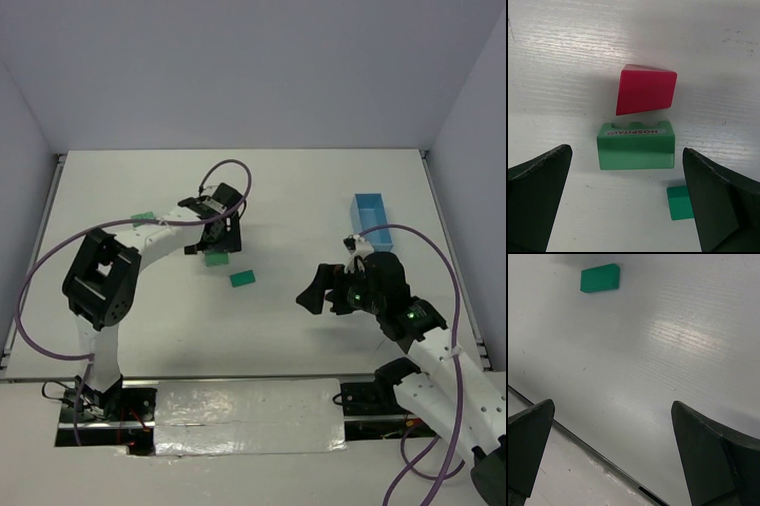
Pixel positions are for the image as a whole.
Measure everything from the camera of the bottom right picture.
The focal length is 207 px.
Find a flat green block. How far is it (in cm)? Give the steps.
Pixel: (600, 278)
Edge pixels: (598, 267), (601, 291)
Span in the image = √((601 - 598)² + (291 - 267)²) = 24 px
True span ≈ 3.2 cm
Depth = focal length × true span / span in the image = 207 × 3.2 / 24 = 27.6 cm
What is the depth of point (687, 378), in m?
0.237
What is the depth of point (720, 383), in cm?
21.8
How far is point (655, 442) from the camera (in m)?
0.261
